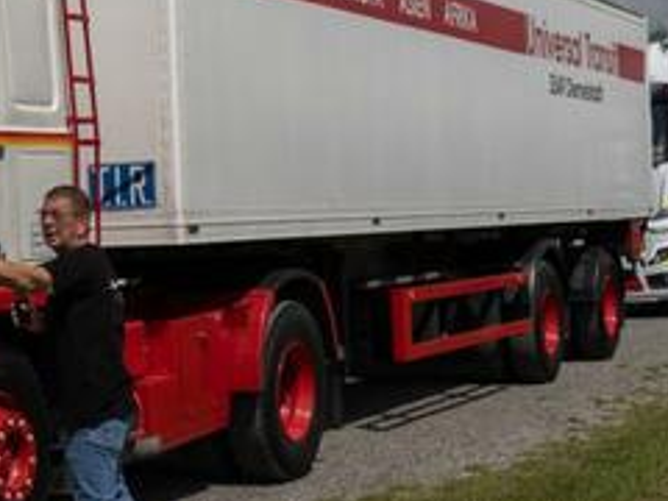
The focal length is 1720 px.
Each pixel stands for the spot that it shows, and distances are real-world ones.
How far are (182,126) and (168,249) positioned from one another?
82cm

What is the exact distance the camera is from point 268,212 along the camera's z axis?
9790 millimetres

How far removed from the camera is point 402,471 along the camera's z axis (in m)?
10.8

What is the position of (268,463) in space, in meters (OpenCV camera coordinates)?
(-0.39, 1.25, 10.16)

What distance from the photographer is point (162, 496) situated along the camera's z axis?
1007cm

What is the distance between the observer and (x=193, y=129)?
8843 millimetres

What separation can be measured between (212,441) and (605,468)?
2326 millimetres

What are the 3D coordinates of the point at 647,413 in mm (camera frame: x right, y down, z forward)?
(2326, 1215, 13242)

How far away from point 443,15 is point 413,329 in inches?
93.4

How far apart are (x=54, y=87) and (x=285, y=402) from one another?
3.10 metres

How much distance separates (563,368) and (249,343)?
24.7 ft

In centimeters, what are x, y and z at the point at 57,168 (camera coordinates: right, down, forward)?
(-132, -39, 813)

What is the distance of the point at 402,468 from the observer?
35.9ft

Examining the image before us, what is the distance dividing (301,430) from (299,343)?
1.74ft

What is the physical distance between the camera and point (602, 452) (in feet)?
36.6

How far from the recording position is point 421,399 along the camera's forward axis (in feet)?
48.2

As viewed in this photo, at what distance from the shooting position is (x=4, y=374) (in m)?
7.53

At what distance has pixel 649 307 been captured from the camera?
2490cm
